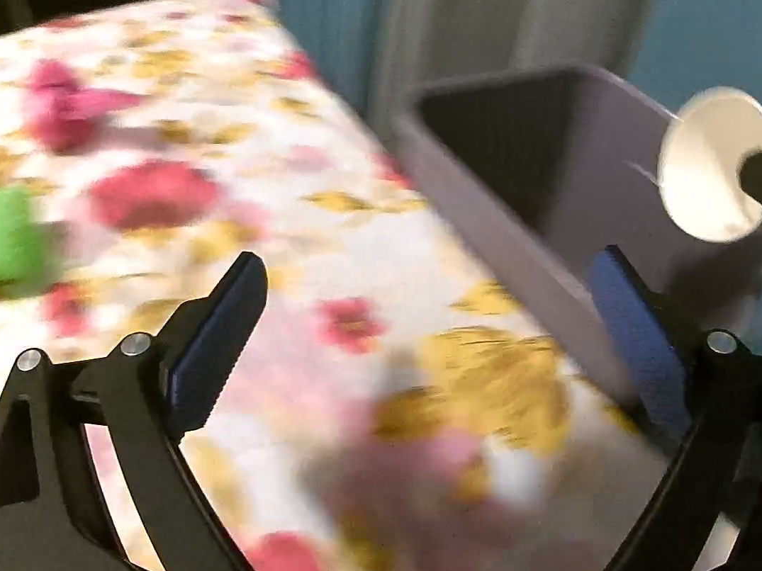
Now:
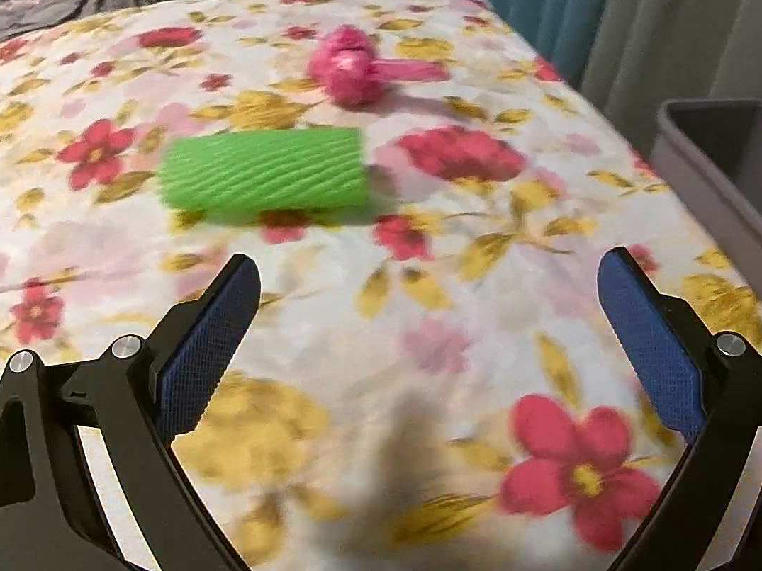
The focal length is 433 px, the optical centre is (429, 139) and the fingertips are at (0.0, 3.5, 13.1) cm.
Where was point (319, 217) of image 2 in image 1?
[6, 290]
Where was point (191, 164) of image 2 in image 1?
out of view
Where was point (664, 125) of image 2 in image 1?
[401, 120]
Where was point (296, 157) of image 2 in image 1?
out of view
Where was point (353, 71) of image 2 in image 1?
[47, 113]
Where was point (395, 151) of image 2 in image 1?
[83, 200]
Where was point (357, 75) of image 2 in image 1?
[50, 117]
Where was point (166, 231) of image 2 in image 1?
out of view
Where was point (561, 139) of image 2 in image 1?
[281, 156]
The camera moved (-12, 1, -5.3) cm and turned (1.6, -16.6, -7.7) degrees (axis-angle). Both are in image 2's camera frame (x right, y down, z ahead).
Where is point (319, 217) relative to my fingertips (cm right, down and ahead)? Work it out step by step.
Same point in image 1: (6, 290)
Lens distortion: too large to triangulate
Estimated depth ≈ 23.6 cm
Right of the camera ≈ -6.2 cm
Down from the camera ≈ 4.4 cm
Offset = (right, down, depth) - fingertips = (-6.2, 4.4, 23.6) - (0.0, 3.5, 13.1) = (-6.2, 0.9, 10.5) cm
Would the fingertips close on that exact spot? no
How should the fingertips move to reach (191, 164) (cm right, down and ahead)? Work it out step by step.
Same point in image 1: out of view, so can't triangulate
Estimated depth ≈ 21.9 cm
Right of the camera ≈ -13.6 cm
Down from the camera ≈ 1.4 cm
Offset = (right, down, depth) - fingertips = (-13.6, 1.4, 21.9) - (0.0, 3.5, 13.1) = (-13.6, -2.1, 8.8) cm
Would the fingertips close on that exact spot? no
